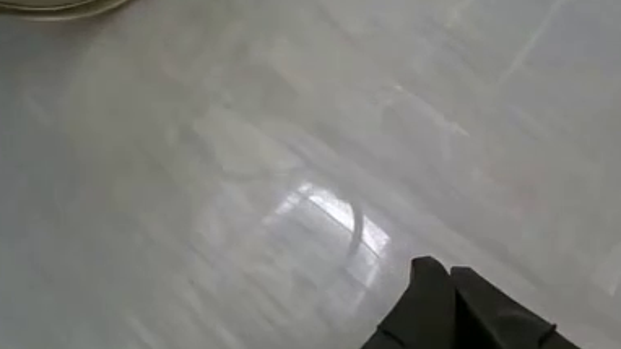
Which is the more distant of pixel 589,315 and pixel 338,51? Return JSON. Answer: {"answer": "pixel 338,51"}
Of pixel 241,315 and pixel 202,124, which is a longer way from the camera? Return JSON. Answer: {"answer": "pixel 202,124"}
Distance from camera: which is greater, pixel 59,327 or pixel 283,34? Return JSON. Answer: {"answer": "pixel 283,34"}
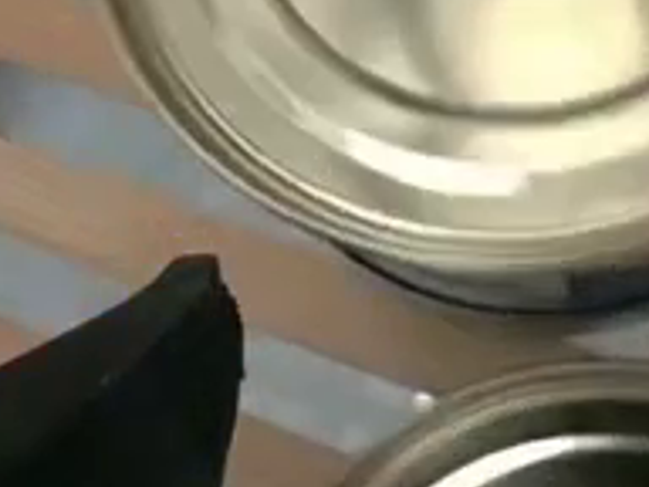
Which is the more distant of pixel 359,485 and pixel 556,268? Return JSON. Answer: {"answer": "pixel 359,485"}
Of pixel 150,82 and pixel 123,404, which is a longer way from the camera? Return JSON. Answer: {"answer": "pixel 150,82"}
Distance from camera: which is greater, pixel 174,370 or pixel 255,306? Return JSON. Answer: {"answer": "pixel 255,306"}
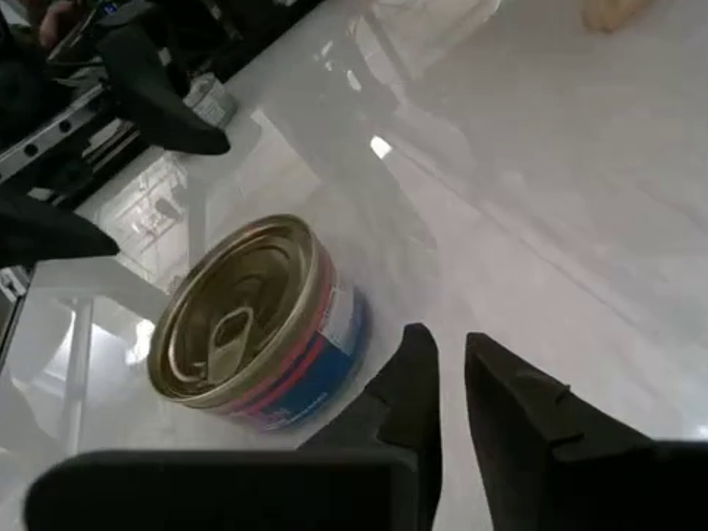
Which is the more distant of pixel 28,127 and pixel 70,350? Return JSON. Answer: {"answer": "pixel 70,350"}
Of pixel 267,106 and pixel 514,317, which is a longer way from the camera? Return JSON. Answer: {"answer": "pixel 267,106"}
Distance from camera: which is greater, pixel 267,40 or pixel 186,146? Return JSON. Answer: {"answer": "pixel 267,40"}
